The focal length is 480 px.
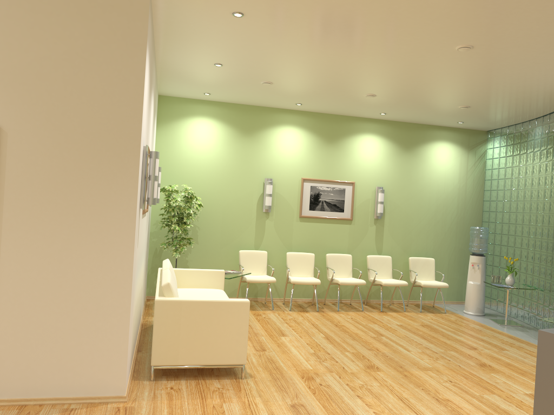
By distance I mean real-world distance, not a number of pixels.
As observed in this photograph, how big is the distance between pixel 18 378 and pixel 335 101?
5.65 metres

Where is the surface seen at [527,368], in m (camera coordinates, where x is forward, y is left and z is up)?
(5.38, -2.81, -1.81)

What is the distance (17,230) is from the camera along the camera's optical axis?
144 inches

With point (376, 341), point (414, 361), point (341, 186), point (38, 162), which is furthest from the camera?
point (341, 186)

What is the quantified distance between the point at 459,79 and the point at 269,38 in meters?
2.54

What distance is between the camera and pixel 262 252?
26.7ft

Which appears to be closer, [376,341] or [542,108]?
[376,341]

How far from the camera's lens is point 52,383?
3.73 meters

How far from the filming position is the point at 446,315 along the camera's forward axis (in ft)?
26.4

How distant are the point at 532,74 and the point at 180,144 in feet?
16.9

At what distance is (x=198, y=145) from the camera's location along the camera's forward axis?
26.3ft

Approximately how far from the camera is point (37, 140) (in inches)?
145

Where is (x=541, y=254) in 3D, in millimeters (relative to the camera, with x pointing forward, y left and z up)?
(7452, -4105, -727)

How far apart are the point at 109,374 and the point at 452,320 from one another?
5.69m

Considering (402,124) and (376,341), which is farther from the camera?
(402,124)

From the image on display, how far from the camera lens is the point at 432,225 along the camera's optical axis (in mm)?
9010

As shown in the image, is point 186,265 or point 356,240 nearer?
point 186,265

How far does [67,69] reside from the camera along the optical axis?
12.2ft

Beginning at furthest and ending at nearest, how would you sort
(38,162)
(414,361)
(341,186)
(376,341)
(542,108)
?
(341,186) > (542,108) > (376,341) > (414,361) > (38,162)

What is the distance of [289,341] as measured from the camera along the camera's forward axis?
5.90 m

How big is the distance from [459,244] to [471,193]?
1004 millimetres

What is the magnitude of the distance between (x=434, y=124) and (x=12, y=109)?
7.22 meters

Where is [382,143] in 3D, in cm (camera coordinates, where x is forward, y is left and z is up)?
(875, -193, 117)
